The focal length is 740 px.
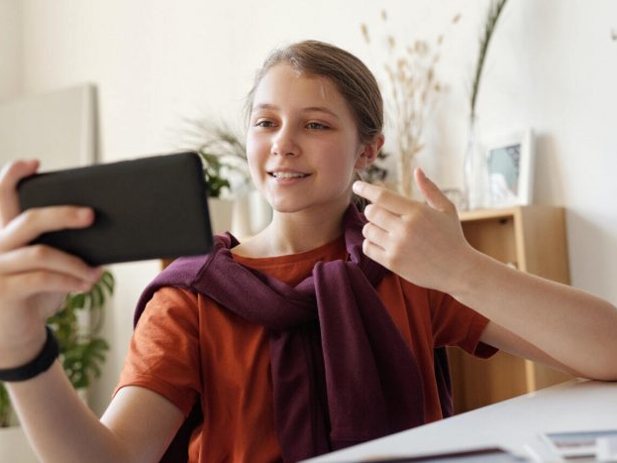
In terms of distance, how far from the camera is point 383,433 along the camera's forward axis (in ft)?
3.67

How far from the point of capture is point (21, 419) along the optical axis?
0.86 m

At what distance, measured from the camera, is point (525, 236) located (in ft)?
7.04

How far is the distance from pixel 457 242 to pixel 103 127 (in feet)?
10.2

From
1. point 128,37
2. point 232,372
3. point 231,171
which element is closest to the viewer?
point 232,372

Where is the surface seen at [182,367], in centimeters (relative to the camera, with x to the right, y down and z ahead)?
(-18, 20, 109)

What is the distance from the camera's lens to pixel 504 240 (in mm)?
2354

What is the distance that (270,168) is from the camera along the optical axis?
4.08 ft

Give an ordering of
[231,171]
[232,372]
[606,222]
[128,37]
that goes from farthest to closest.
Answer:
[128,37]
[231,171]
[606,222]
[232,372]

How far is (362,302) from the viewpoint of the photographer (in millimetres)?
1192

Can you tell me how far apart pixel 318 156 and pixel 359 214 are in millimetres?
168

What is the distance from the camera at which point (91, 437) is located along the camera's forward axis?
900 millimetres

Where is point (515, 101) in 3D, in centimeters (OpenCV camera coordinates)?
(67, -42, 241)

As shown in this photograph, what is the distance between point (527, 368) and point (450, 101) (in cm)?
95

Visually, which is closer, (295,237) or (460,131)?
(295,237)

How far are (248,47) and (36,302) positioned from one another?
2.57m

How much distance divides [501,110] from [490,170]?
20 cm

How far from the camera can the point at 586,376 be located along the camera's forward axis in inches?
40.9

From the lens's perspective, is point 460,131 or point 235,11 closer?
point 460,131

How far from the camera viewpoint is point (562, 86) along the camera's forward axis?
230 centimetres

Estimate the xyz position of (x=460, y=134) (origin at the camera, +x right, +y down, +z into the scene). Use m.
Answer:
(0.52, -0.33, 2.53)

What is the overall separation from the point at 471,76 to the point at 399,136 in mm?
311

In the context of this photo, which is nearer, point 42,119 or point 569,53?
point 569,53
